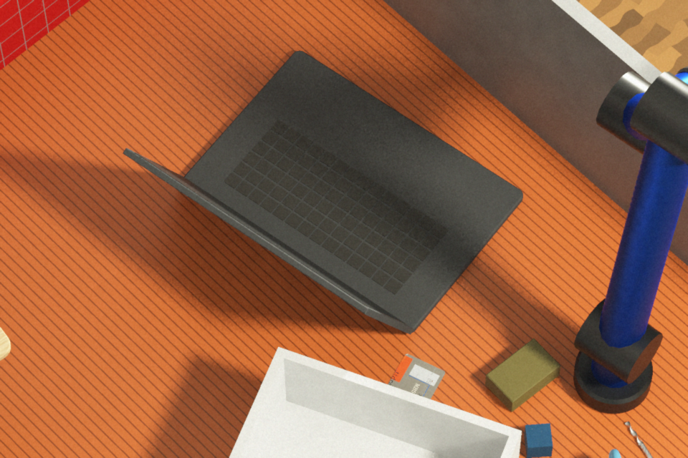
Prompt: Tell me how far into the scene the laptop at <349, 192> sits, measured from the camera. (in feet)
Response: 12.3 ft.

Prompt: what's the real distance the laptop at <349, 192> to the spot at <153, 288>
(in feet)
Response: 0.9 ft.

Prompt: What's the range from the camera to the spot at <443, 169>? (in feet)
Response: 12.3 ft.

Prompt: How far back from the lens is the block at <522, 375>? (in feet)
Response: 11.8 ft.

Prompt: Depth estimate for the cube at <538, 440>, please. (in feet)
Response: 11.7 ft.

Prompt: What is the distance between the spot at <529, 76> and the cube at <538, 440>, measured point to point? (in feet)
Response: 1.5 ft.

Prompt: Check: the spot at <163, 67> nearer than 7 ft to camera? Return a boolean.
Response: False

